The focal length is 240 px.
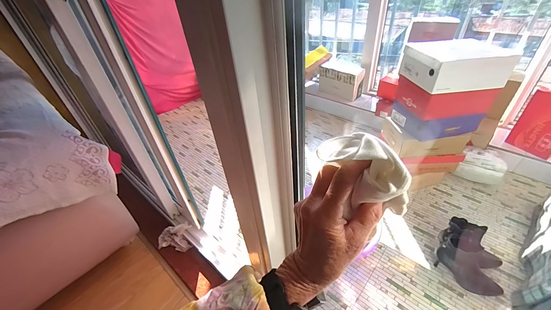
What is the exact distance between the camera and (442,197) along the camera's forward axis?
1278 mm

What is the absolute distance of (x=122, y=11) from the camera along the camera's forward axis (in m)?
1.735

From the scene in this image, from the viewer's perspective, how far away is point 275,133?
12.14 inches

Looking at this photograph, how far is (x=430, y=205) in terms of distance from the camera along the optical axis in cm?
125.3

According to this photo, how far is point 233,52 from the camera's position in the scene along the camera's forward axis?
0.226 metres

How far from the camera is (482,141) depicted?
4.431 ft

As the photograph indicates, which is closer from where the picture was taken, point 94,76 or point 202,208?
point 94,76

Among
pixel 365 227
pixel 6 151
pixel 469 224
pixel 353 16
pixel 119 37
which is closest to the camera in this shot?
pixel 365 227

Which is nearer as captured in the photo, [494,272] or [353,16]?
[494,272]

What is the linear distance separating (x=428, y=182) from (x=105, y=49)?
154.2 centimetres

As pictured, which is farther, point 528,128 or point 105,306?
point 528,128

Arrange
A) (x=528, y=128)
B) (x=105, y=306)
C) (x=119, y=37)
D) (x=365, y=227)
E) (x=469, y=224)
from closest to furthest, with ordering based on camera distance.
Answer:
(x=365, y=227) < (x=119, y=37) < (x=469, y=224) < (x=105, y=306) < (x=528, y=128)

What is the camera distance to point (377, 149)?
0.664 ft

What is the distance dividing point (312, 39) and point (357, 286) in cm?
196.2

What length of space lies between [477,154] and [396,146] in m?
0.523

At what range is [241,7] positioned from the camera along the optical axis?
0.214 metres

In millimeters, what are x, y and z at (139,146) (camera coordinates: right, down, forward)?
(-583, -37, 1041)

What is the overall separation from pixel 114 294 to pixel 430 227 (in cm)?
145.8

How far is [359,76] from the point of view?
1.826m

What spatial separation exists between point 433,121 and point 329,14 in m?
1.394

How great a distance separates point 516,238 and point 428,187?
395mm

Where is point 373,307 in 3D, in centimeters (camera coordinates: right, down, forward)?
(36.1, 56.1, 89.6)

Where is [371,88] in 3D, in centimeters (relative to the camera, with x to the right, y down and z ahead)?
(78.9, -54.9, 200.1)
